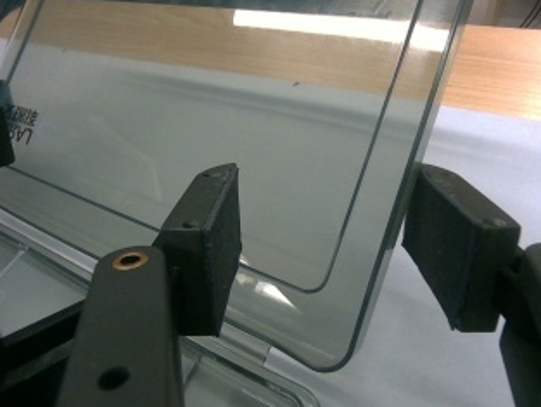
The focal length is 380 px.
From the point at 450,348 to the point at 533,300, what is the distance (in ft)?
0.180

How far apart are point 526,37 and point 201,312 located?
243 millimetres

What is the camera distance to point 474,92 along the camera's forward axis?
0.641 feet

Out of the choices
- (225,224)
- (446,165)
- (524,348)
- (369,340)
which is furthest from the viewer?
(446,165)

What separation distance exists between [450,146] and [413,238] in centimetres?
7.1

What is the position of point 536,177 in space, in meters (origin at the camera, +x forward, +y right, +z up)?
(0.134, 0.101, 0.010)

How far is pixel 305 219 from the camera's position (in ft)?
0.467

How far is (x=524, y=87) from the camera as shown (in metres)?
0.189

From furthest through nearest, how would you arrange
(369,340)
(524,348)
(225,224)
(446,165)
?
(446,165)
(369,340)
(225,224)
(524,348)

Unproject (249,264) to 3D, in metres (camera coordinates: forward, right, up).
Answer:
(0.133, -0.007, -0.021)

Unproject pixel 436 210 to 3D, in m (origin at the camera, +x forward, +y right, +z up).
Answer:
(0.089, 0.040, -0.002)

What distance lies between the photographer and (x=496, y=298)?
7.4 cm

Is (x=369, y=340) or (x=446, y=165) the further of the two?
(x=446, y=165)

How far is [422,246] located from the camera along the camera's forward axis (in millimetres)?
97

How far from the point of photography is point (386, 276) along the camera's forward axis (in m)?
0.118

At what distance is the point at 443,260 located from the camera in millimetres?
86

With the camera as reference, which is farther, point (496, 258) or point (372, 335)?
point (372, 335)

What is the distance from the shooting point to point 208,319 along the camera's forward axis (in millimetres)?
80

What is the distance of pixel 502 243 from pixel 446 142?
94 mm

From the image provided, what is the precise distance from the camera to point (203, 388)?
121 mm

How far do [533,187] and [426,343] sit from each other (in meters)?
0.072

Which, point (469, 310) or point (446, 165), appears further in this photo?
point (446, 165)

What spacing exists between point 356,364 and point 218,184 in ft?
0.230
